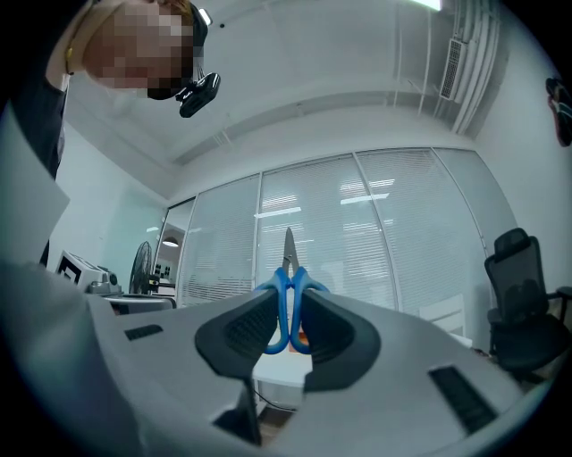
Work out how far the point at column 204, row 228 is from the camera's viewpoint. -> 143.4 cm.
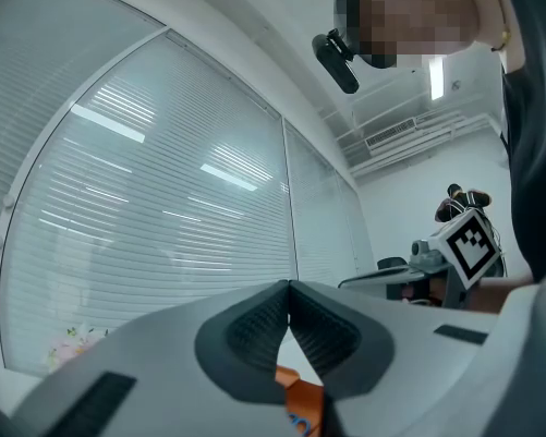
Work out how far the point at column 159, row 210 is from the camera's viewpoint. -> 45.2 cm.
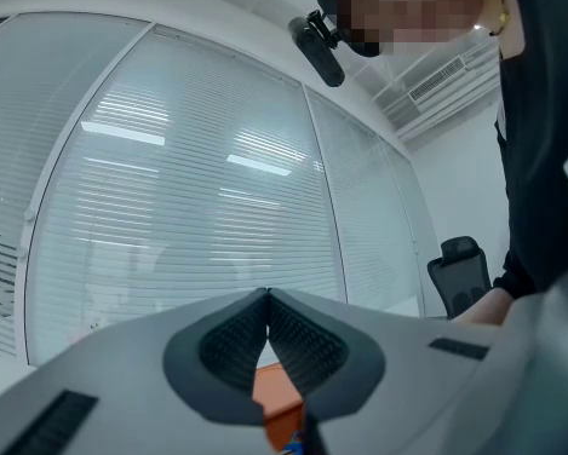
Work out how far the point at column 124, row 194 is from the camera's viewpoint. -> 38.4 cm.
